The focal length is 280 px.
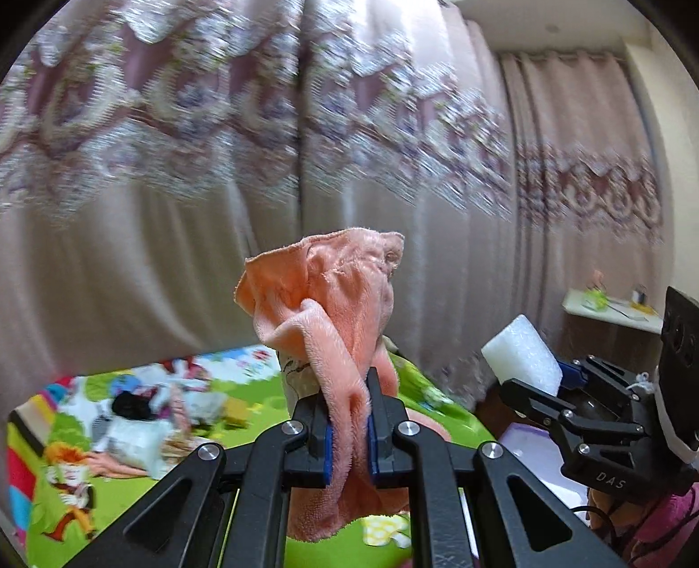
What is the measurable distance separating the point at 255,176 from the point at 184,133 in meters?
0.211

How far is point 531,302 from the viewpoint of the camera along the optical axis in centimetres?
147.8

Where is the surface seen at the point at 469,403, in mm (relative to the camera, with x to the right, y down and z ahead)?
(630, 612, 1237)

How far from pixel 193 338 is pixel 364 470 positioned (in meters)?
0.668

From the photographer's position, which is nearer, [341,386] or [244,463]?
[244,463]

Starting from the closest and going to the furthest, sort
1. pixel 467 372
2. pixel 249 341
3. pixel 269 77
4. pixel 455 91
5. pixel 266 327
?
pixel 266 327 → pixel 269 77 → pixel 249 341 → pixel 455 91 → pixel 467 372

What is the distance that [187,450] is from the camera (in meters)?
0.342

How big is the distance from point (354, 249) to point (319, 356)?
0.194ft

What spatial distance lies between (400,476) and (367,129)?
2.794ft

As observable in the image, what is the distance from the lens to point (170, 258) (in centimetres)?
51.1

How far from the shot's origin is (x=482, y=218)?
3.315 feet

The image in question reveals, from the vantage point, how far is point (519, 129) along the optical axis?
1302 millimetres

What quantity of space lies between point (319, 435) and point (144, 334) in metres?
0.644

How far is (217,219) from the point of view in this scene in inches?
21.59

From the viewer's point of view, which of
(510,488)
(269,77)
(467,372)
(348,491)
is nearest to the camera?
(510,488)

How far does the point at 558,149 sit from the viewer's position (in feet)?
3.951

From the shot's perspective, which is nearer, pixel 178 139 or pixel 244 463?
pixel 244 463

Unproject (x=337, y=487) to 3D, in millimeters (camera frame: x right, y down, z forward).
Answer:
(-4, 68, 74)

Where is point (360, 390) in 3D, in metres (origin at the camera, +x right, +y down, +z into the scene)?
(0.004, 0.037, 0.091)

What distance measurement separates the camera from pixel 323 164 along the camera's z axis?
0.635 meters

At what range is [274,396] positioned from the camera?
23.28 inches

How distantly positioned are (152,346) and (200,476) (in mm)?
659

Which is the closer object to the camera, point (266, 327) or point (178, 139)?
point (266, 327)
